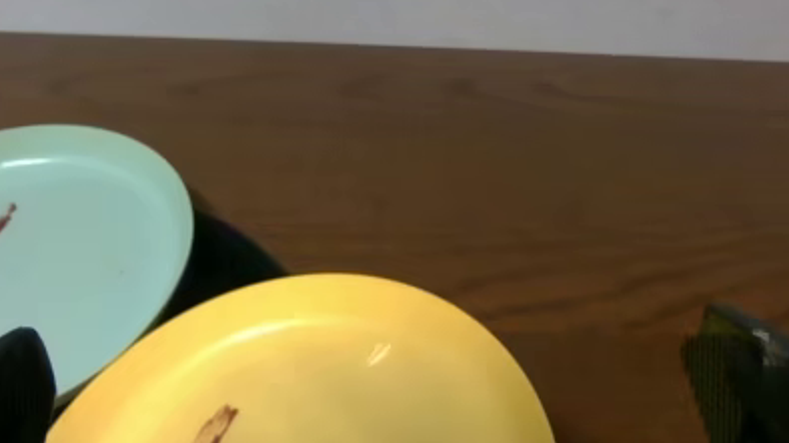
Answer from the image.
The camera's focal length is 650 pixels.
- How far to the side of the end effector does the plate at (23, 231) lie? A rough figure will do.
- 177 mm left.
- What is the forward (approach-axis) distance from the jaw tips to the plate at (23, 231)? A rough figure will do.
- Approximately 217 mm.
